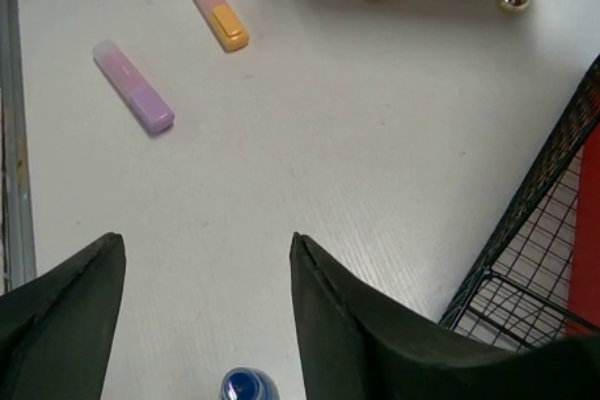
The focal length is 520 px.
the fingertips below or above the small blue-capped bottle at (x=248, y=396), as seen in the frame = above
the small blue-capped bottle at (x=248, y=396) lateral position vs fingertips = right: 1.5 cm
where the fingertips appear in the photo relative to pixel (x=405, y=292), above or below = above
